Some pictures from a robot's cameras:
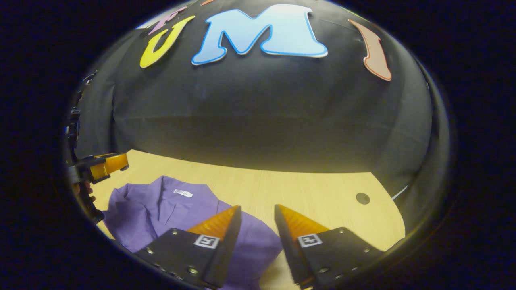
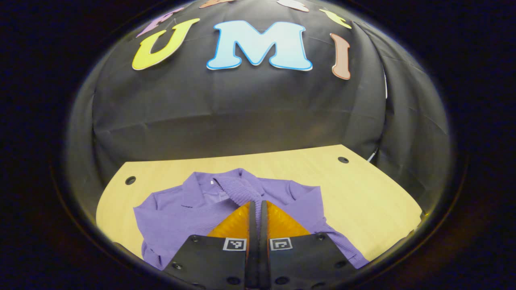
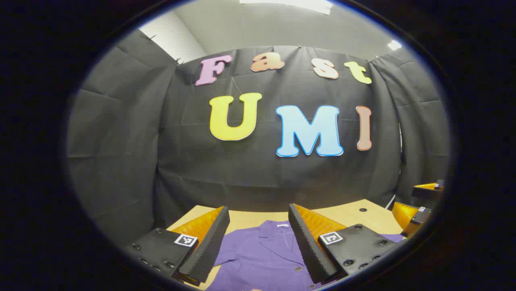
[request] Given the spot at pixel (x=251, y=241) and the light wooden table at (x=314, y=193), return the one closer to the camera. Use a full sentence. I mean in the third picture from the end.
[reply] Of the two, the spot at pixel (x=251, y=241) and the light wooden table at (x=314, y=193), the one nearest the camera is the spot at pixel (x=251, y=241).
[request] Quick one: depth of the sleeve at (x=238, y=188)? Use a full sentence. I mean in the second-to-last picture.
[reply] The depth at the sleeve at (x=238, y=188) is 0.173 m.
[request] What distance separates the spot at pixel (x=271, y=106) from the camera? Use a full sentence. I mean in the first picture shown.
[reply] The spot at pixel (x=271, y=106) has a depth from the camera of 0.289 m.
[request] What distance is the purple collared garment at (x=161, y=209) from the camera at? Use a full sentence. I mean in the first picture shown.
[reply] The range from the camera to the purple collared garment at (x=161, y=209) is 0.207 m.
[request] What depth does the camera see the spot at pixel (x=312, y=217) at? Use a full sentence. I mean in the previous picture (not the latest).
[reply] The distance between the lens and the spot at pixel (x=312, y=217) is 0.223 m.
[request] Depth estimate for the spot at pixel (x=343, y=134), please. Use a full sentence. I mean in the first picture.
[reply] From where the picture was taken, the spot at pixel (x=343, y=134) is about 0.293 m away.
